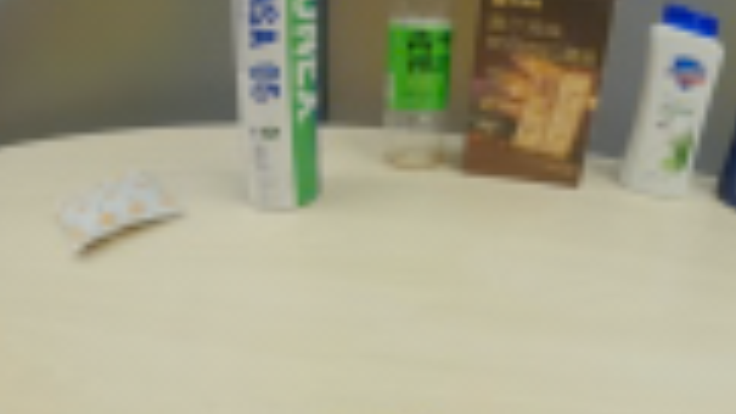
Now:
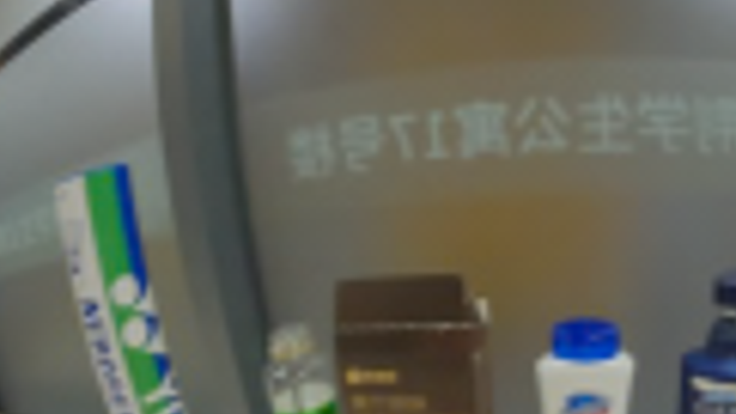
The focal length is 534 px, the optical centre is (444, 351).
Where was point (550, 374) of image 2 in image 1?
[663, 36]
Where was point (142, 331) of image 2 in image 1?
out of view
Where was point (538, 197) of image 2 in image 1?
out of view
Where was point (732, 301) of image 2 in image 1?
out of view
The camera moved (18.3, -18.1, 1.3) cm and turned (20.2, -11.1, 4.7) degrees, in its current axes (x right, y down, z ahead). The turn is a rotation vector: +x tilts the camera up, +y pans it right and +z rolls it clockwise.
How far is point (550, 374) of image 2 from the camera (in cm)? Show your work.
In image 1: (663, 36)
Lens distortion: too large to triangulate
Depth by eye ~ 42.0 cm
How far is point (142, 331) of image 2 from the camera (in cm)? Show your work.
In image 1: out of view, so can't triangulate
Depth by eye ~ 36.7 cm
